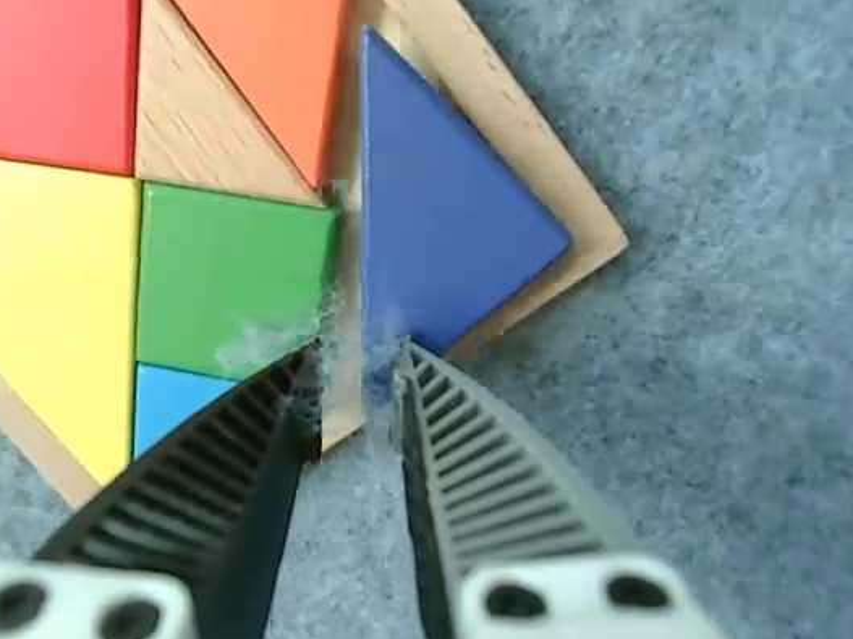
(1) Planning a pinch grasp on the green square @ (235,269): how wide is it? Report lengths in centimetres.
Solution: Somewhere near 3.4 centimetres.
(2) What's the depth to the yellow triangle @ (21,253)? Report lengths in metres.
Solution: Roughly 0.134 metres from the viewpoint.
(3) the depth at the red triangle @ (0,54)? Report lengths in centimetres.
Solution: About 12.5 centimetres from the camera.
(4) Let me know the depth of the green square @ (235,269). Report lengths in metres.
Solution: Close to 0.130 metres.
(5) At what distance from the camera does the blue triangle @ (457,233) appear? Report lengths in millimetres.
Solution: Depth: 124 millimetres.
